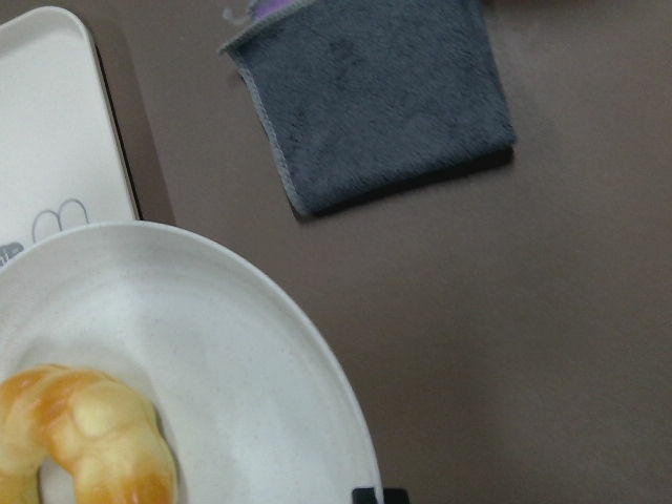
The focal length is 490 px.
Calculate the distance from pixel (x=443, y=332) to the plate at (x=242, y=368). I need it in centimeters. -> Roughly 11.7 cm
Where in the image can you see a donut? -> (x=84, y=440)
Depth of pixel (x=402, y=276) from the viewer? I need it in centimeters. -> Roughly 26.3 cm
